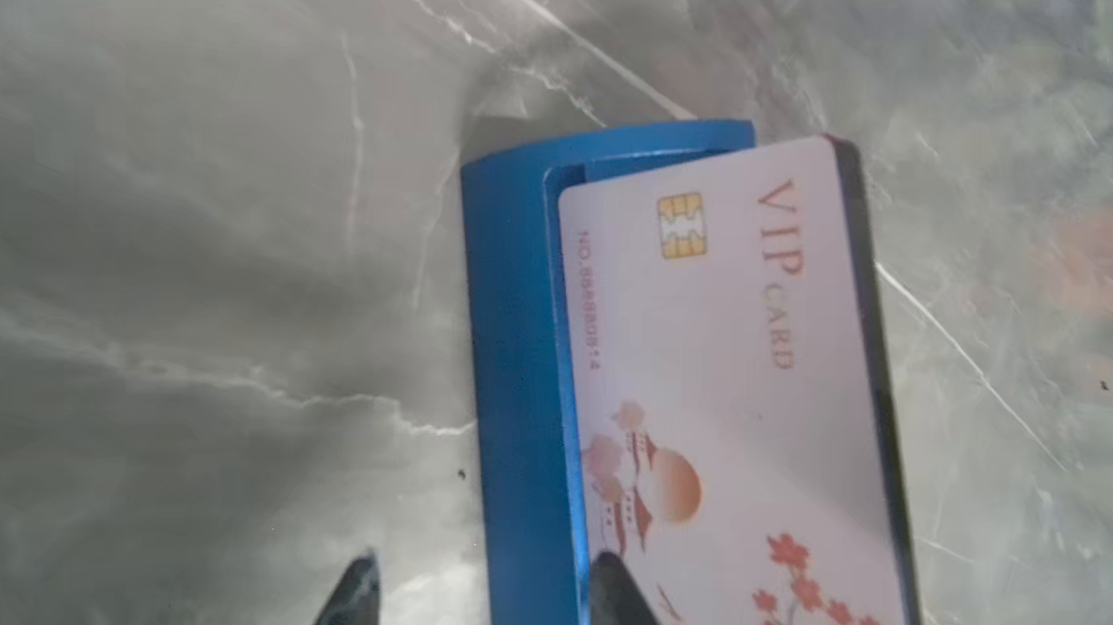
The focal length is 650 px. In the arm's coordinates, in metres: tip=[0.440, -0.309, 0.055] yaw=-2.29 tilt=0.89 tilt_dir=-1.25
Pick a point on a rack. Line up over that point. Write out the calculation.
Rack: at (517, 419)
Spot straight below the gripper: (402, 542)
Offset right in the picture ~ 0.018 m
Offset up in the picture ~ 0.021 m
Picture right, in the arm's axes = (cos(yaw), sin(yaw)) = (cos(-2.29), sin(-2.29)) = (-0.659, -0.752)
Picture up, in the arm's axes = (-sin(yaw), cos(yaw)) = (0.752, -0.659)
Move = offset right * picture right + offset up * picture up = 0.018 * (-0.659, -0.752) + 0.021 * (0.752, -0.659) = (0.004, -0.027) m
Target = tip + move = (0.440, -0.309) + (0.004, -0.027) = (0.444, -0.336) m
Distance to move = sqrt(0.004**2 + (-0.027)**2) = 0.027 m
Lined up to begin with (within 0.02 m)? 0.027 >= 0.02, so no
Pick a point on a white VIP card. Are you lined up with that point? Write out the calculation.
White VIP card: at (732, 419)
Spot straight below the gripper: (402, 542)
Offset right in the picture ~ 0.040 m
Offset up in the picture ~ 0.021 m
Picture right, in the arm's axes = (cos(yaw), sin(yaw)) = (cos(-2.29), sin(-2.29)) = (-0.659, -0.752)
Picture up, in the arm's axes = (-sin(yaw), cos(yaw)) = (0.752, -0.659)
Move = offset right * picture right + offset up * picture up = 0.040 * (-0.659, -0.752) + 0.021 * (0.752, -0.659) = (-0.011, -0.044) m
Target = tip + move = (0.440, -0.309) + (-0.011, -0.044) = (0.429, -0.353) m
Distance to move = sqrt((-0.011)**2 + (-0.044)**2) = 0.045 m
Lined up (within 0.02 m)? 0.045 >= 0.02, so no
